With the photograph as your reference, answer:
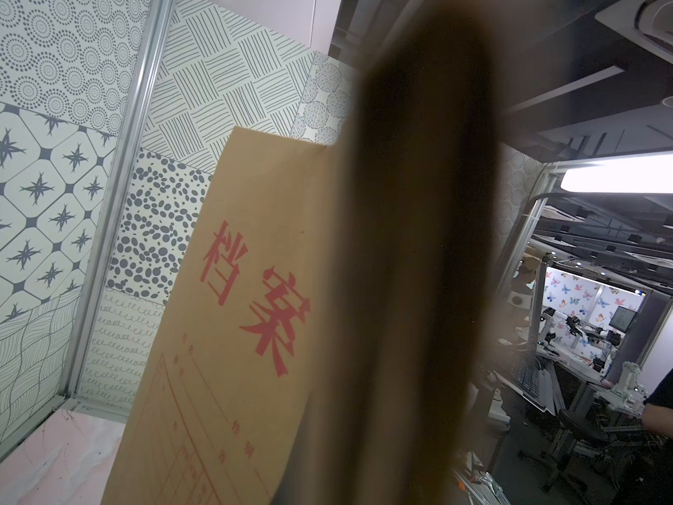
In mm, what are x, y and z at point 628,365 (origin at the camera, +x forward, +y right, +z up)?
(2368, 2311, -837)

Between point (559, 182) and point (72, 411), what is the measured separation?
4.263 ft

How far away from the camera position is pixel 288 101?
2.164ft

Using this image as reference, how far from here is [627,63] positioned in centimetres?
202.7

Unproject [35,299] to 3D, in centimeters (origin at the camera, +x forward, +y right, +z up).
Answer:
(51.9, -57.4, -8.4)

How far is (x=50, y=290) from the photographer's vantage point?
54.9 centimetres

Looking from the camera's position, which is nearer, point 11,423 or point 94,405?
point 11,423

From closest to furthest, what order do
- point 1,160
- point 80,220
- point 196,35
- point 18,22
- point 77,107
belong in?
point 18,22, point 1,160, point 77,107, point 80,220, point 196,35

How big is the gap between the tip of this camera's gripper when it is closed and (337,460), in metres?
0.024

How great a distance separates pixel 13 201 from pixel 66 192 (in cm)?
10.6

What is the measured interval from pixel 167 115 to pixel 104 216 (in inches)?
10.35

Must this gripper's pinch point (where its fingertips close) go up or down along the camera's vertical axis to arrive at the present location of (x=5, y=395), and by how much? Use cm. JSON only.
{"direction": "down", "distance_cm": 20.7}

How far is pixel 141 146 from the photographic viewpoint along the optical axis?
64.1 cm

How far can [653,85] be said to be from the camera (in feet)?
6.950

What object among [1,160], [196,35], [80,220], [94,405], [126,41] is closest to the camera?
[1,160]

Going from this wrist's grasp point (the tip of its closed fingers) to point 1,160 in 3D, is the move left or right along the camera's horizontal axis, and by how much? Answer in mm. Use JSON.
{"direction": "left", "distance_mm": 468}

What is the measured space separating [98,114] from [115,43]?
128mm

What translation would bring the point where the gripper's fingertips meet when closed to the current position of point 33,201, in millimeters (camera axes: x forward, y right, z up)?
(351, -499, 128)

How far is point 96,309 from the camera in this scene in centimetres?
68.4

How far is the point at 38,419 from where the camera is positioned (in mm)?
604

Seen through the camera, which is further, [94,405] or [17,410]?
[94,405]

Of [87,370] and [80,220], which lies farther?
[87,370]

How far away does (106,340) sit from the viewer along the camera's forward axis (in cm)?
71.4

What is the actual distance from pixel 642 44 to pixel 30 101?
288.0 cm

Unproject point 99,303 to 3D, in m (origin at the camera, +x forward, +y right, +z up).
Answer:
(0.691, -0.598, -0.120)

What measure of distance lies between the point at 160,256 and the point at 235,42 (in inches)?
19.88

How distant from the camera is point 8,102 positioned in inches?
14.21
